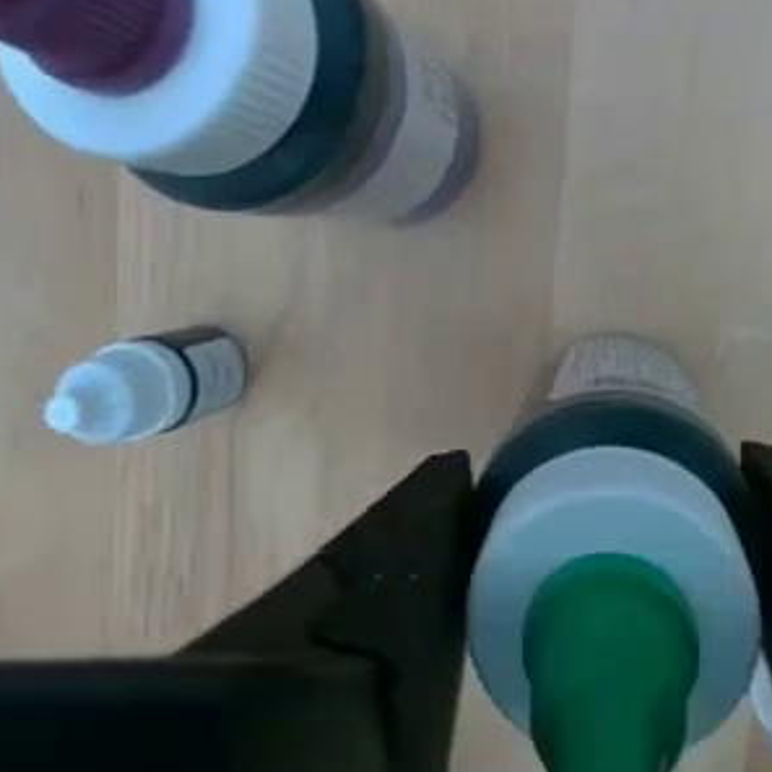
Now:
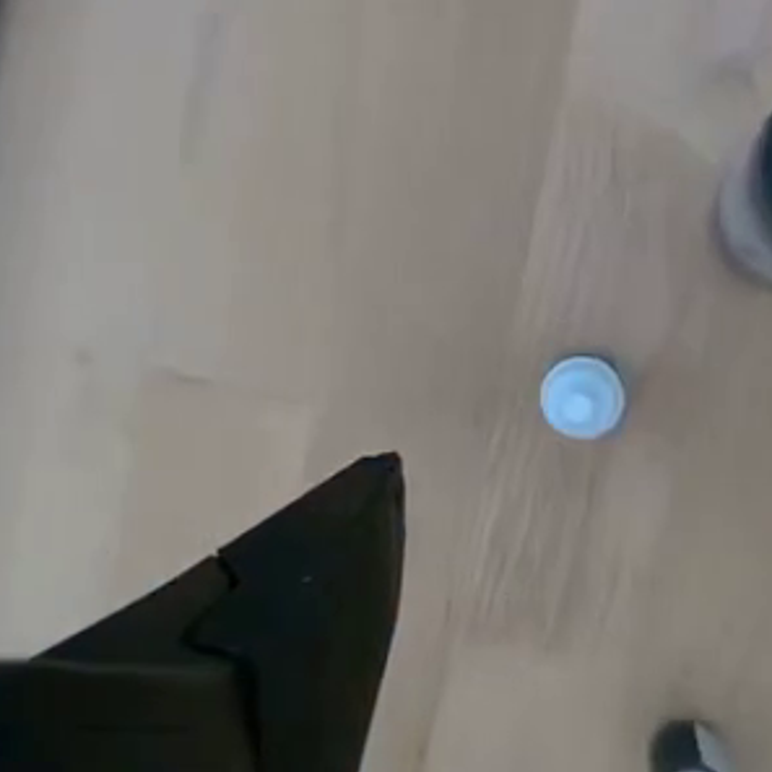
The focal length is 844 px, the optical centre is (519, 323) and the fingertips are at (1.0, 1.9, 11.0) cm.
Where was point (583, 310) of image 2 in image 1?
[188, 285]
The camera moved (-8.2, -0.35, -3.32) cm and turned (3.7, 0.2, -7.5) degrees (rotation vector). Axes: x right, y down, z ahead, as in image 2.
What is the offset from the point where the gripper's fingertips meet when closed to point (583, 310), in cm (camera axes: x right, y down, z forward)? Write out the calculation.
Same point in image 1: (188, 285)
Lens distortion: small
Without the rotation = (188, 285) rotated by (-3.7, -0.2, 7.5) degrees = (190, 296)
Disparity in x = 190 - 583 = -393 px
Pixels from centre = 190 - 519 = -329 px
Depth = (focal length * move right - pixels from centre * move ahead) / disparity = (844 * (-8.2) - (-329) * (-3.32)) / (-393) = (-6920.8 - 1092.28) / (-393) = -8013.08 / (-393) = 20.4 cm
Right of the camera = (x - centre x) * depth / focal length = (583 - 519) * 20.4 / 844 = 1.5 cm
Down from the camera = (y - centre y) * depth / focal length = (310 - 323) * 20.4 / 844 = -0.3 cm
Offset = (right, down, depth) - fingertips = (1.5, -0.3, 20.4) - (1.0, 1.9, 11.0) = (0.5, -2.2, 9.4) cm
Between the fingers? no
